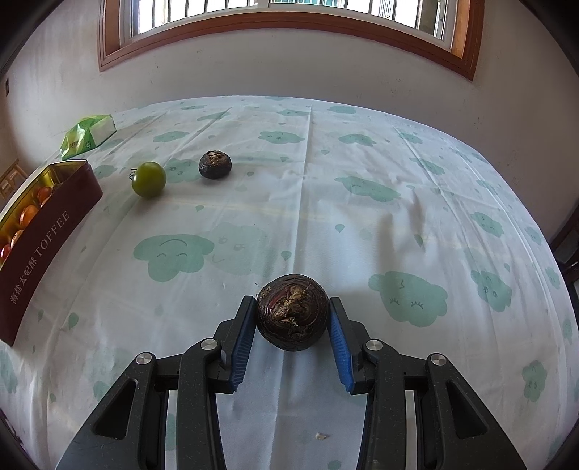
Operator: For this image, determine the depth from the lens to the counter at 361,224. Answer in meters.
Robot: The depth of the counter at 361,224 is 0.183 meters.
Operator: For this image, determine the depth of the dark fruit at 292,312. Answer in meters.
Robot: The depth of the dark fruit at 292,312 is 0.102 meters.
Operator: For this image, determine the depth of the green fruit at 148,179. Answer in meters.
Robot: The depth of the green fruit at 148,179 is 0.179 meters.
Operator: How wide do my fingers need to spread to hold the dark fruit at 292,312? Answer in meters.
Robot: A grasp on the dark fruit at 292,312 requires a jaw opening of about 0.036 meters.
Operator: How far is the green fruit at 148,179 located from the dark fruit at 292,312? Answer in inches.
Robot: The dark fruit at 292,312 lies at a distance from the green fruit at 148,179 of about 7.3 inches.
